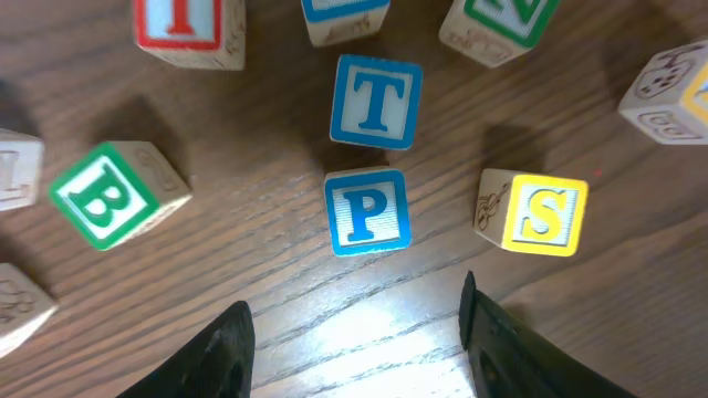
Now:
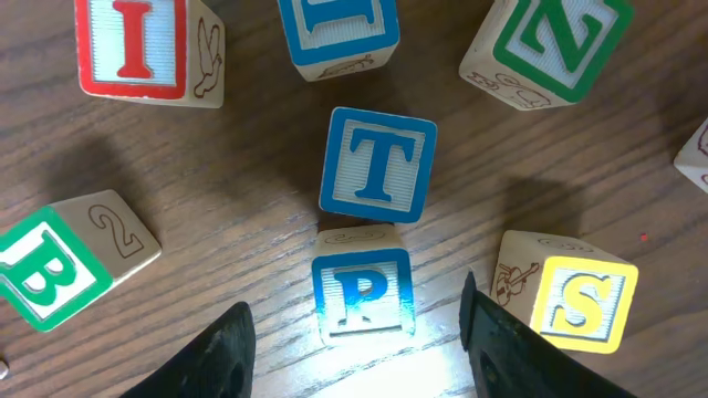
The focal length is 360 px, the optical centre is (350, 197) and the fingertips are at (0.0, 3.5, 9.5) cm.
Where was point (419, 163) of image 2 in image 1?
[409, 99]
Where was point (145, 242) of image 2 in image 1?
[179, 184]
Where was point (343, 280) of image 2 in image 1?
[351, 198]
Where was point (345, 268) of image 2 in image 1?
[352, 188]
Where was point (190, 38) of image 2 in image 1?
[225, 2]
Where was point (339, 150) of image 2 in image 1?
[345, 90]
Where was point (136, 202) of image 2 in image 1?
[170, 153]
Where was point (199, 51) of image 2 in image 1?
[230, 15]
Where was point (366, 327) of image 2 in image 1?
[371, 240]
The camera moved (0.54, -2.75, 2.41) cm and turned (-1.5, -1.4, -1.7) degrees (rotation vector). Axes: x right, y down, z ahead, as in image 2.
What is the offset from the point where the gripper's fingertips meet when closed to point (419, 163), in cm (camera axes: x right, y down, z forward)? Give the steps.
Same point in image 1: (409, 99)
Lens distortion: small
Corrected for the turn = (409, 99) rotated by (1.5, 1.4, 1.7) degrees = (422, 90)
Disparity in y = 90 − 163 = -73 px
Pixels from centre = 90 − 197 = -107 px
Depth = (focal length × move down − pixels from centre × move ahead) / disparity = (360 × (-2.75) − (-107) × 2.41) / (-73) = (-990 − (-257.87)) / (-73) = -732.13 / (-73) = 10.0 cm
Right of the camera = (x − centre x) × depth / focal length = (419 − 350) × 10.0 / 360 = 1.9 cm
Down from the camera = (y − centre y) × depth / focal length = (163 − 197) × 10.0 / 360 = -0.9 cm
From the fingertips = (right, down, depth) − fingertips = (1.9, -0.9, 10.0) − (0.0, 3.5, 9.5) = (1.9, -4.4, 0.5) cm
Between the fingers? no
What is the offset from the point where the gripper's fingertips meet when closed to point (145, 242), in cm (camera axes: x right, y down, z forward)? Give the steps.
Same point in image 1: (179, 184)
Lens distortion: small
Corrected for the turn = (179, 184) rotated by (1.5, 1.4, 1.7) degrees = (190, 170)
Disparity in y = 170 − 242 = -72 px
Pixels from centre = 170 − 197 = -27 px
Depth = (focal length × move down − pixels from centre × move ahead) / disparity = (360 × (-2.75) − (-27) × 2.41) / (-72) = (-990 − (-65.07)) / (-72) = -924.93 / (-72) = 12.8 cm
Right of the camera = (x − centre x) × depth / focal length = (145 − 350) × 12.8 / 360 = -7.3 cm
Down from the camera = (y − centre y) × depth / focal length = (242 − 197) × 12.8 / 360 = 1.6 cm
From the fingertips = (right, down, depth) − fingertips = (-7.3, 1.6, 12.8) − (0.0, 3.5, 9.5) = (-7.3, -1.9, 3.3) cm
Between the fingers? no
